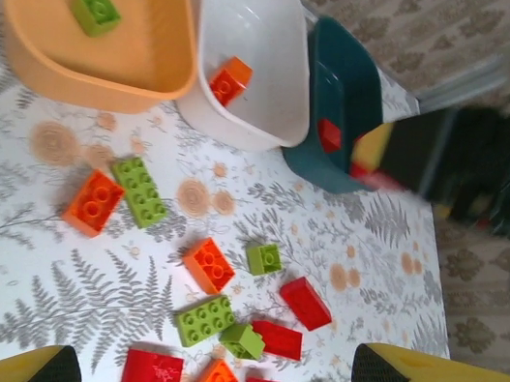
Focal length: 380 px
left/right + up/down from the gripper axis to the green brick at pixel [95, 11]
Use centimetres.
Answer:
Left by 10.6 cm / up by 9.8 cm
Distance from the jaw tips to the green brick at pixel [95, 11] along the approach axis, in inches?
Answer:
12.6 in
